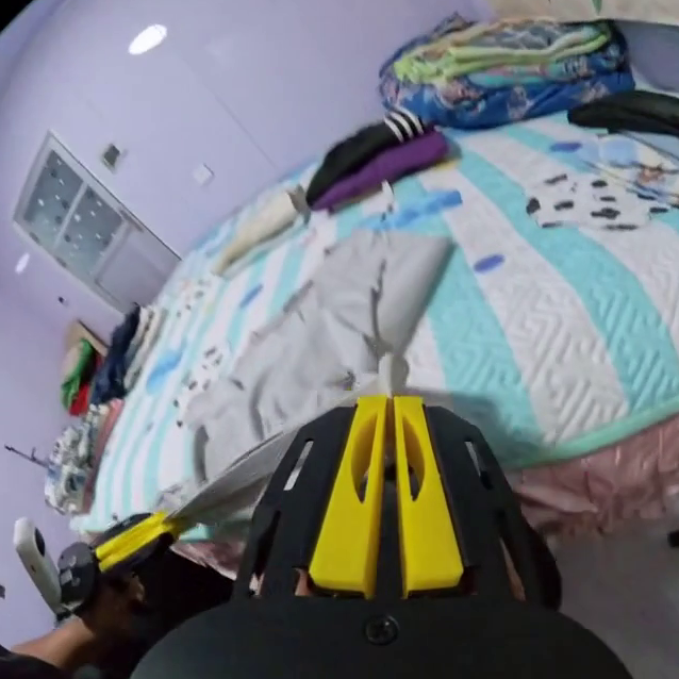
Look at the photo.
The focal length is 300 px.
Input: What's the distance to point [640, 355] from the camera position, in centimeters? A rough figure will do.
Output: Close to 17 centimeters.
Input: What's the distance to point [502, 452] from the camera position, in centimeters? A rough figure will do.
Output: Close to 21 centimeters.
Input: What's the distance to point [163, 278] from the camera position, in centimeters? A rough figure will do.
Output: Close to 214 centimeters.
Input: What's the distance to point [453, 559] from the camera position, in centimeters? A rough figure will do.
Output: Close to 5 centimeters.
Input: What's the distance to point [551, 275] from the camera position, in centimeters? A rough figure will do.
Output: Close to 26 centimeters.
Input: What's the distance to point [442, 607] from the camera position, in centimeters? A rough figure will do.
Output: Close to 4 centimeters.
